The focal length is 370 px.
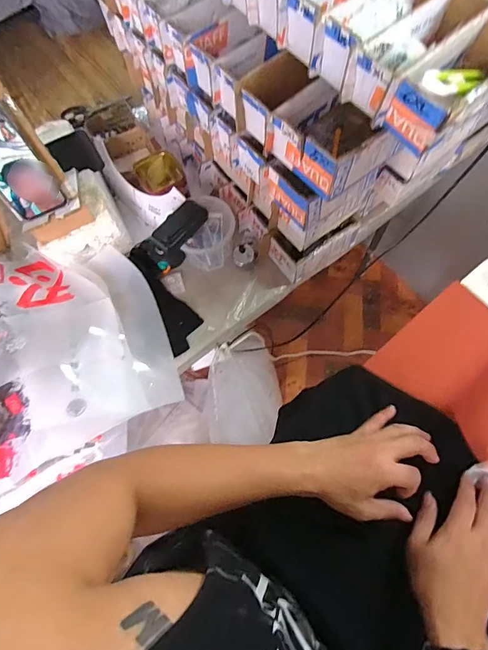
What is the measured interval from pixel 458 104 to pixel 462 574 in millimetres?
471

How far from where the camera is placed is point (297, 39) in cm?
46.7

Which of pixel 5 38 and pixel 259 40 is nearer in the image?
pixel 259 40

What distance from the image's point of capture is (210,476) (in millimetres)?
389

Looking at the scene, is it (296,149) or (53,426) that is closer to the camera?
(296,149)

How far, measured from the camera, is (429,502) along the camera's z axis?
45.0cm

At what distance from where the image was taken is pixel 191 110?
625 mm

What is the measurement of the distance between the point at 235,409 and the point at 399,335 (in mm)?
511

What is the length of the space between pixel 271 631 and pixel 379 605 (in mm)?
290

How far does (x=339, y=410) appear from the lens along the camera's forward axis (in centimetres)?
49.9

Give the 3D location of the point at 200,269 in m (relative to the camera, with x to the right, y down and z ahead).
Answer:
(-0.085, -0.114, 0.748)

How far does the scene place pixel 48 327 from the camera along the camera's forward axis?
65.0 cm

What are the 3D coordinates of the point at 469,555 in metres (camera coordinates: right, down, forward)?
(0.233, 0.235, 0.390)

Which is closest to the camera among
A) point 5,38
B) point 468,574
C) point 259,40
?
point 468,574

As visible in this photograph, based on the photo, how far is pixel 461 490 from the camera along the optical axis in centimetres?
44.2

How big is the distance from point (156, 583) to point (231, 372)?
72.7 cm

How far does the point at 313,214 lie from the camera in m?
0.54

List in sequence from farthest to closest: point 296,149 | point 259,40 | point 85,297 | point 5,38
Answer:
point 5,38 → point 85,297 → point 259,40 → point 296,149

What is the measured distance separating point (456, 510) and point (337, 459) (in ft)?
0.49

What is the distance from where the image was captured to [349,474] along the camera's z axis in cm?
40.8

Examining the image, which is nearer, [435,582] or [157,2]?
[435,582]

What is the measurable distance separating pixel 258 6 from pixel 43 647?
64.4 cm

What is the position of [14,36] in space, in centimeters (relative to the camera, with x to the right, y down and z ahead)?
(-67.0, -85.0, 106.9)
